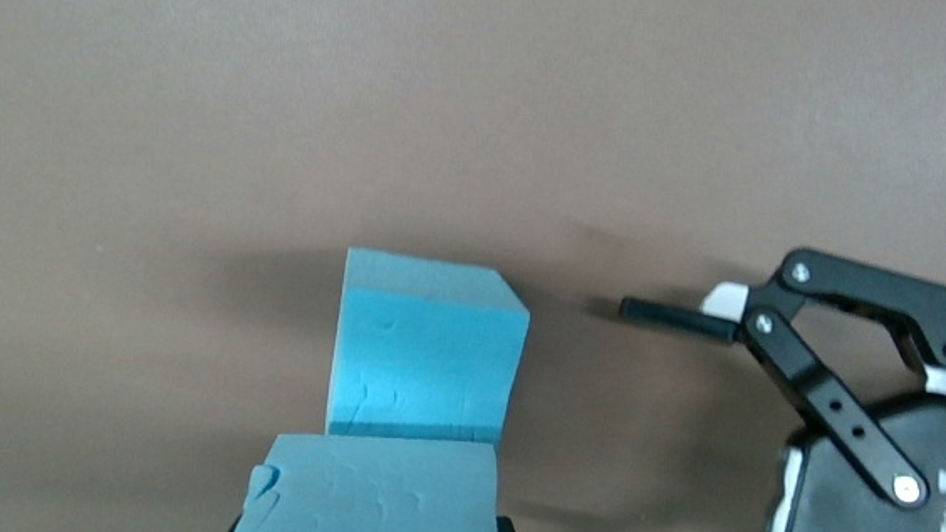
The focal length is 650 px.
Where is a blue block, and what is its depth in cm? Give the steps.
Position in the image: (430, 339)
Edges: (336, 339), (517, 363)
Size in pixels = √((517 - 336)² + (363 - 339)²) = 183 px
Actual size ≈ 5.4 cm
Distance from the camera = focal length × actual size / size in pixels = 650 × 5.4 / 183 = 19.2 cm
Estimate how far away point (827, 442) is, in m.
0.203
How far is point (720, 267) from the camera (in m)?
0.267
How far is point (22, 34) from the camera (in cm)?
21.9
